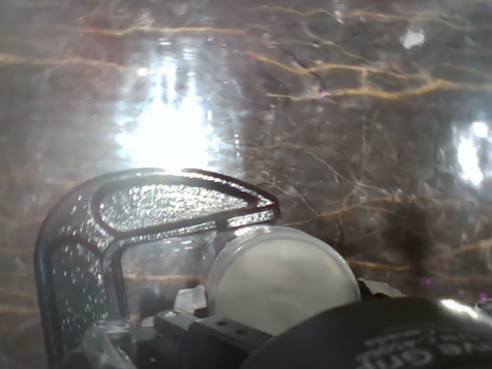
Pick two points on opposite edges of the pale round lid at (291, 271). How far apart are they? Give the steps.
True size ≈ 6.0 cm
Opposite edges: (210, 306), (336, 252)
Size in pixels = √((336 − 210)² + (306 − 252)²) = 137 px
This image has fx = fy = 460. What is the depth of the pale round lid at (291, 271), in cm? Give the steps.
Distance = focal length × true size / size in pixels = 460 × 6.0 / 137 = 20.1 cm
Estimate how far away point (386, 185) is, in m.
0.28
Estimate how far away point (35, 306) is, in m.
0.27
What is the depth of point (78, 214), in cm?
25.5
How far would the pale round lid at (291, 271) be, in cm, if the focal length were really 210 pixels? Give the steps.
Distance = focal length × true size / size in pixels = 210 × 6.0 / 137 = 9.2 cm
